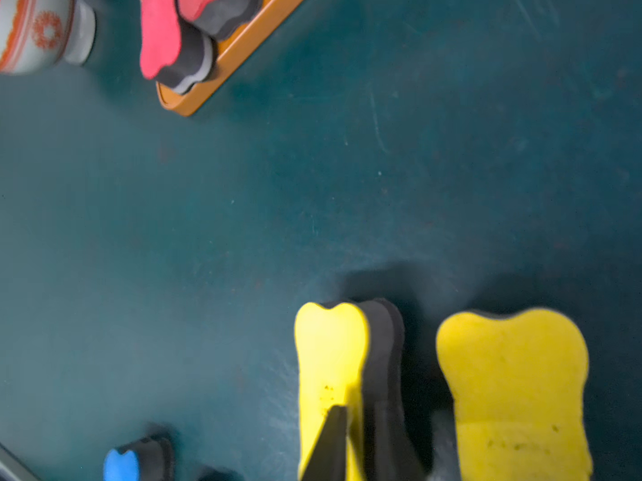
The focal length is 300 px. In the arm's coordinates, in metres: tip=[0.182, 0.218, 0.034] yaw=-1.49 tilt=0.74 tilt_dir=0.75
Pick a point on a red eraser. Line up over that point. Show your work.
Red eraser: pixel (189, 13)
Going straight down, the gripper lands at: (364, 431)
Gap right in the image ≈ -0.093 m
Gap up in the image ≈ 0.166 m
Image right, in the arm's axes = (cos(yaw), sin(yaw)) = (cos(-1.49), sin(-1.49)) = (0.081, -0.997)
Image up, in the arm's axes = (-sin(yaw), cos(yaw)) = (0.997, 0.081)
Move = gap right × image right + gap up × image up = -0.093 × (0.081, -0.997) + 0.166 × (0.997, 0.081) = (0.158, 0.106) m
Goal = tip + move = (0.182, 0.218) + (0.158, 0.106) = (0.340, 0.324) m
Distance to move = √(0.158² + 0.106²) = 0.190 m
Already lined up (within 0.02 m)? 0.190 ≥ 0.02, so no
